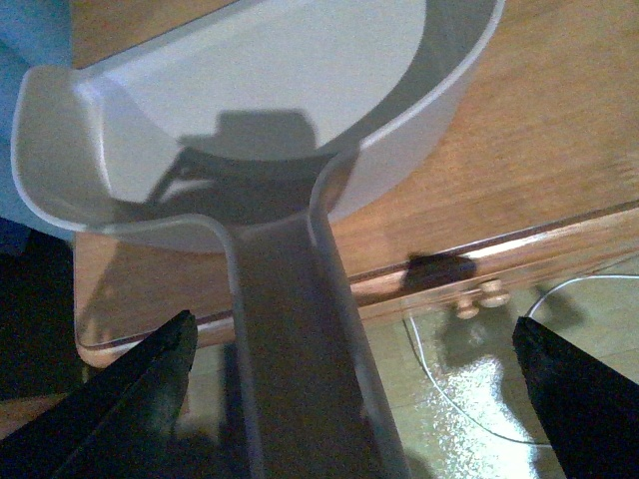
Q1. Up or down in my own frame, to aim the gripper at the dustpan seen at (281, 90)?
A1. up

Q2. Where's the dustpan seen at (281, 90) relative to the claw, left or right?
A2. left

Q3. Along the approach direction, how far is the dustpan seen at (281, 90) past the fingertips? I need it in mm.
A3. 140

